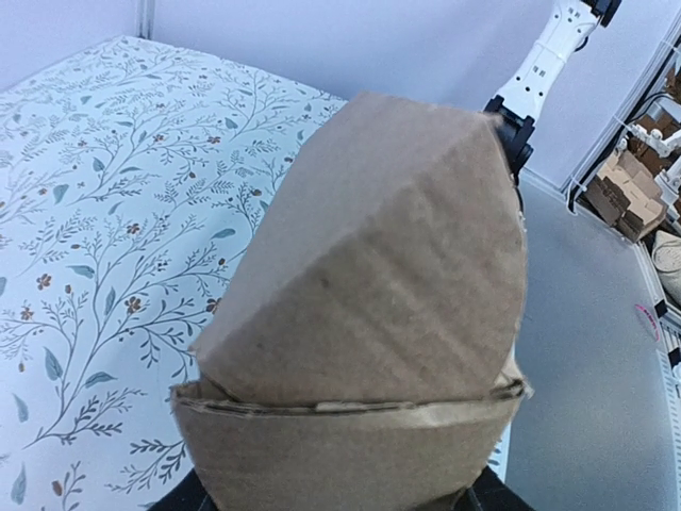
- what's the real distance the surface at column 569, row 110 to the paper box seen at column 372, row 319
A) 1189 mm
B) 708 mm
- B
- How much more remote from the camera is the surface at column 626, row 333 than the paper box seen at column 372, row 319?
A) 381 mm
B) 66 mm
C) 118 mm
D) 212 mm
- A
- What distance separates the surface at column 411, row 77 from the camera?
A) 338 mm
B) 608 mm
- B
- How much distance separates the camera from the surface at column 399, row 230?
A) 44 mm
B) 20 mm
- A
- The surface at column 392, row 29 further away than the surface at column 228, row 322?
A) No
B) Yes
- B
